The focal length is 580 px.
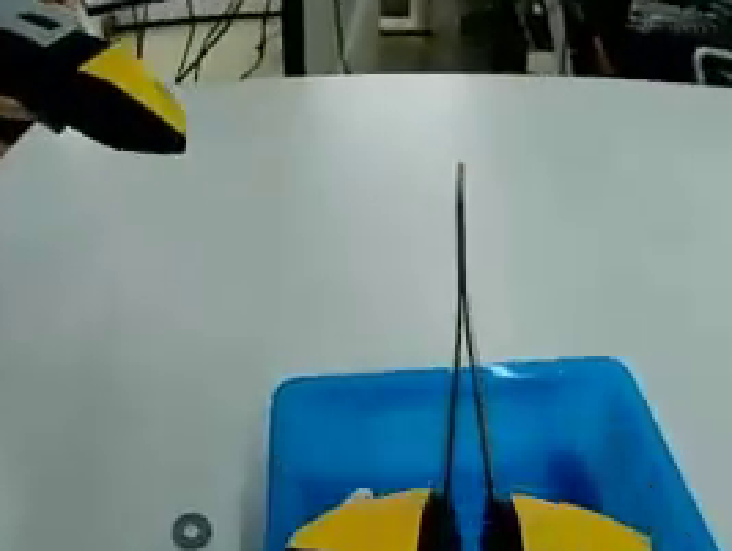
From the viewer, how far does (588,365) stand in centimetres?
18.8

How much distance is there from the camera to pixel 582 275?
31.3 centimetres

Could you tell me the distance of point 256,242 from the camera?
35.0 cm

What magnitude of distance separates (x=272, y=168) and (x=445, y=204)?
0.449 ft

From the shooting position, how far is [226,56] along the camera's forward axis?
3375 millimetres

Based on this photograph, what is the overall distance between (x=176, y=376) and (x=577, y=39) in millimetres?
2162

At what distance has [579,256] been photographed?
329 mm

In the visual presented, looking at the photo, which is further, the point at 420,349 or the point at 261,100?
the point at 261,100

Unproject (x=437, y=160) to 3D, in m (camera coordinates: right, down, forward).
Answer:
(0.054, -0.088, 0.435)

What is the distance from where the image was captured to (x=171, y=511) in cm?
20.2

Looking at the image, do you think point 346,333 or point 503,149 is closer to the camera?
point 346,333

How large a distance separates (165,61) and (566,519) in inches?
147.54

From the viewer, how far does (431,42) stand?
2877 millimetres

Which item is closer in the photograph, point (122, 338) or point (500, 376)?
point (500, 376)

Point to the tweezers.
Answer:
(464,319)

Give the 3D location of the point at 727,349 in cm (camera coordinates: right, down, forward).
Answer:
(18.4, 4.2, 25.5)

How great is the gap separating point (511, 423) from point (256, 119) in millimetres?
400

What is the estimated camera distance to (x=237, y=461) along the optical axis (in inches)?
8.74

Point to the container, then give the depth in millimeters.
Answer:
[571, 415], 196 millimeters
